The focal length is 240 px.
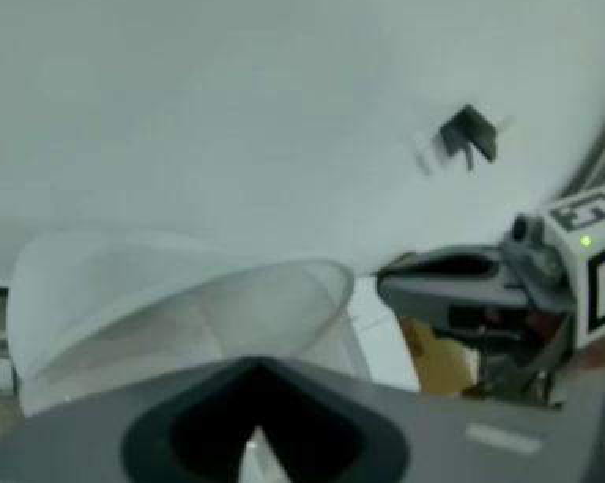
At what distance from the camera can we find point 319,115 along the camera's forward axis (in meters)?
0.38

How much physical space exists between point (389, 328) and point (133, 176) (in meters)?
1.01

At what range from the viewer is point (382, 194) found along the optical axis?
680 millimetres

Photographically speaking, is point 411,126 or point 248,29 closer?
point 248,29

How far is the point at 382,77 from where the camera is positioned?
354mm

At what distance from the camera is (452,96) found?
1.447 feet

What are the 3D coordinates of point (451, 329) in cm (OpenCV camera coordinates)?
(10.3, 5.9, 14.9)

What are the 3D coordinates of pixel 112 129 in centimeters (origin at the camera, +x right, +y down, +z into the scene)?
(-25.7, -16.1, 24.7)

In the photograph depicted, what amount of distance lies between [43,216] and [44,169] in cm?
12.6

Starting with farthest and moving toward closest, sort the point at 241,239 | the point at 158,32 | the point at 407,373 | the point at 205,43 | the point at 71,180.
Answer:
the point at 407,373 → the point at 241,239 → the point at 71,180 → the point at 205,43 → the point at 158,32

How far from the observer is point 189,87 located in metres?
0.26

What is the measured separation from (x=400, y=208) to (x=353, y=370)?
56.1 centimetres

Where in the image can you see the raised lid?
[172, 302]

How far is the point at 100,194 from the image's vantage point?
31.7 centimetres

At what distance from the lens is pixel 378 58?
1.055ft

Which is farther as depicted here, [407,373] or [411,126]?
[407,373]

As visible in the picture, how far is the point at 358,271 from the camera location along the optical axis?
1.33 metres

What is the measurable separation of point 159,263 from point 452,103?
2.082 feet

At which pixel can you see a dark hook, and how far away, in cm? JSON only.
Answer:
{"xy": [465, 134], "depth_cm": 51.1}
